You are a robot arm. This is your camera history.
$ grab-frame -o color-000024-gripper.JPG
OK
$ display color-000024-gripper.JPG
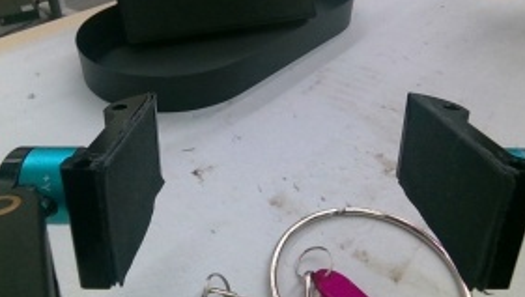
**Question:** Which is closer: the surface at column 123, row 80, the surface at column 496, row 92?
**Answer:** The surface at column 123, row 80.

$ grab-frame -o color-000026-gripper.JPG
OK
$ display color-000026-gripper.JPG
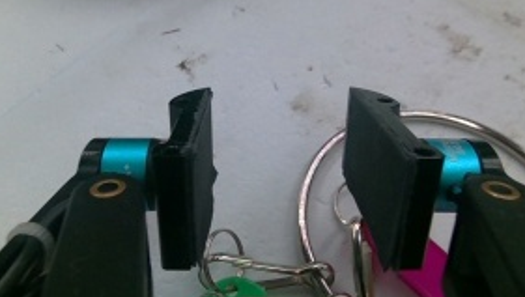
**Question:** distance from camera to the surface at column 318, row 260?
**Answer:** 0.127 m.

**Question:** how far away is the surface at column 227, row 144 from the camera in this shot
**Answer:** 0.147 m.

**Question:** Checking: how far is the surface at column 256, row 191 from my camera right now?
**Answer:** 0.138 m.

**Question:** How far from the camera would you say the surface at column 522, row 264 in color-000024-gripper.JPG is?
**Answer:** 0.203 m.

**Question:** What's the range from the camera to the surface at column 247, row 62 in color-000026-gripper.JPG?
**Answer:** 0.167 m.

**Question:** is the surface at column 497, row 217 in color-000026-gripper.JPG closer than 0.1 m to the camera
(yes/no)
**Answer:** Yes.

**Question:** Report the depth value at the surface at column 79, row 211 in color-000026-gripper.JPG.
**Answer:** 0.064 m.

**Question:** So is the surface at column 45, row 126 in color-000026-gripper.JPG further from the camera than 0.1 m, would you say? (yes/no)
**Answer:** Yes.

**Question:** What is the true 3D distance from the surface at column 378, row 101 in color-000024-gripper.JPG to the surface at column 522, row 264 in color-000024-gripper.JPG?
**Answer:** 0.140 m.

